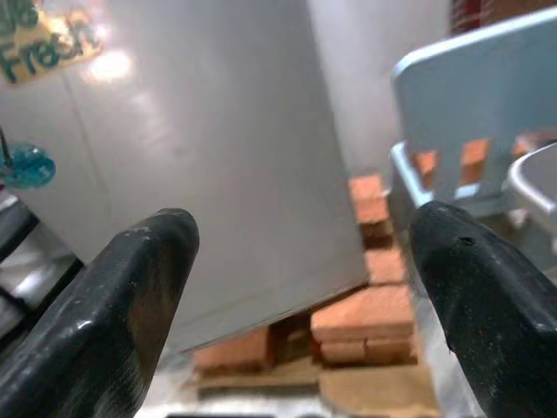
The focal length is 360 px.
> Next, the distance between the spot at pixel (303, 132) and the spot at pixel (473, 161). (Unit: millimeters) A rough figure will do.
364
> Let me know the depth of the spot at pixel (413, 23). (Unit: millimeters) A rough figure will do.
836
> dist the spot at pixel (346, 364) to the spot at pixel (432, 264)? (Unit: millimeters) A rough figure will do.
798
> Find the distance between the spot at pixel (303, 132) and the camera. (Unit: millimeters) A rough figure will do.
513
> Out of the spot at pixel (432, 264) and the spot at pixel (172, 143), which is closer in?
spot at pixel (432, 264)
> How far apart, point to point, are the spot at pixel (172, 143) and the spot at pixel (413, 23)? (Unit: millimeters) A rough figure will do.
672
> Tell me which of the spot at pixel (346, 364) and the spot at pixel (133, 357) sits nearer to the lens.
spot at pixel (133, 357)
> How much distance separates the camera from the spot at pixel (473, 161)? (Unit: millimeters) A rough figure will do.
664
